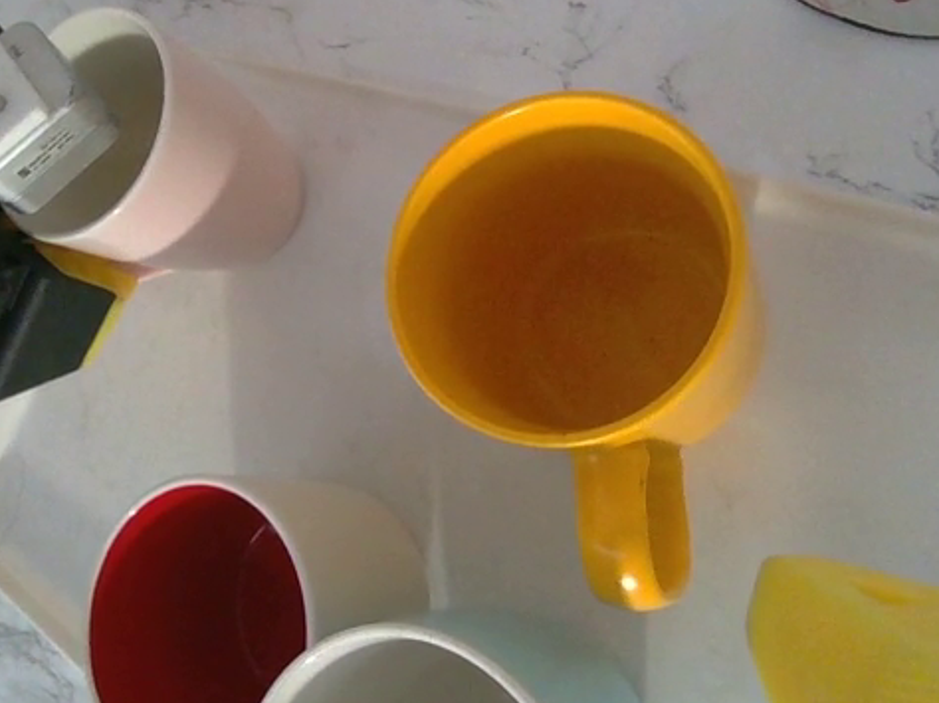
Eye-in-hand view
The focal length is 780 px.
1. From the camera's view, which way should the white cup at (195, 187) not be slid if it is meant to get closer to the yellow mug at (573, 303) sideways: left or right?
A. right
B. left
B
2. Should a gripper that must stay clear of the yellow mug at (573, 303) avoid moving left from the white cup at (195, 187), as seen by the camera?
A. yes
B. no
B
